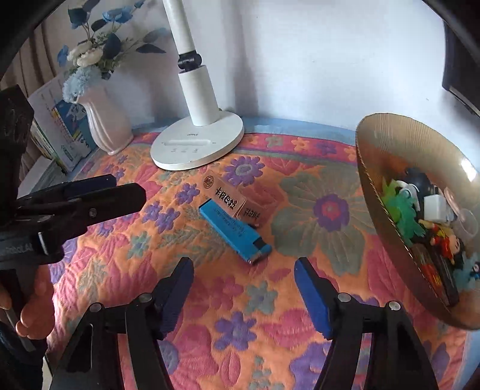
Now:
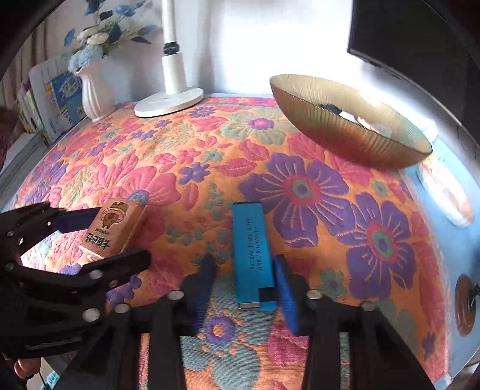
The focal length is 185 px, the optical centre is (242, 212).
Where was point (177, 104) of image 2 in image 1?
[206, 154]
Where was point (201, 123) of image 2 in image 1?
hidden
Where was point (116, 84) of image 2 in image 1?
[133, 102]
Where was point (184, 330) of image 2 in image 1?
on the gripper
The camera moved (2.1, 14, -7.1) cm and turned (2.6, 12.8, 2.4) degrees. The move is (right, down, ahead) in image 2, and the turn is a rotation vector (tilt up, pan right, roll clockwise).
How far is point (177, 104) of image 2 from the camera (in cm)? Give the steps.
Match in image 1: (206, 154)
Lens distortion: too large to triangulate
Depth by eye ≈ 29.0 cm
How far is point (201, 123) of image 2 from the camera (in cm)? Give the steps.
Match in image 1: hidden, so can't triangulate
Depth by eye ≈ 25.9 cm
